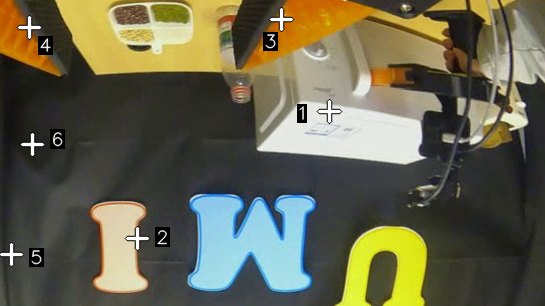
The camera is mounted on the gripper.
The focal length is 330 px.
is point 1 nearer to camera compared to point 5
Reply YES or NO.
YES.
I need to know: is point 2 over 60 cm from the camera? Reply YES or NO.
YES.
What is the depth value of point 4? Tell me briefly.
8.7 cm, roughly.
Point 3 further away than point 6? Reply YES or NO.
NO.
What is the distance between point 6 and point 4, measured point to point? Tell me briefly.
It comes to 86.5 cm.
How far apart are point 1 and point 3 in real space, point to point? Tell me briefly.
Close to 38.9 cm.
